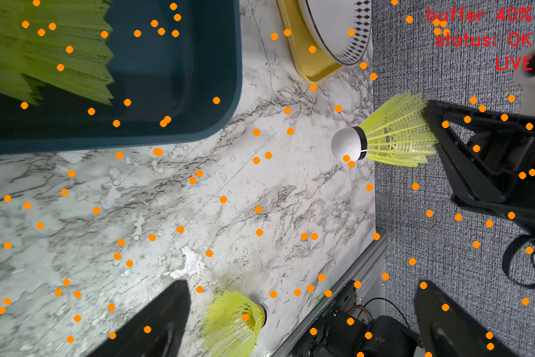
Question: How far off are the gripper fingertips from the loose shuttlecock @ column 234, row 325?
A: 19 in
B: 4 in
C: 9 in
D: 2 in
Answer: C

